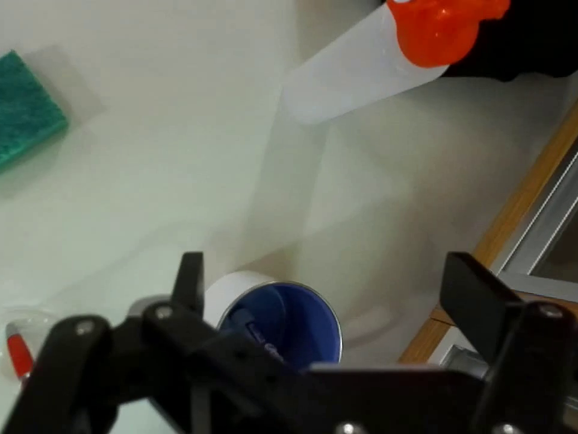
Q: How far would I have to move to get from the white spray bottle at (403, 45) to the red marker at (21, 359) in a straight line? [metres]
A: ~0.306 m.
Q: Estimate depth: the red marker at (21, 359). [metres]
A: ~0.293 m.
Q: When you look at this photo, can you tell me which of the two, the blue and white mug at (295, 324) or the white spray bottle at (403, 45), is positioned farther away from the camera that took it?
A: The blue and white mug.
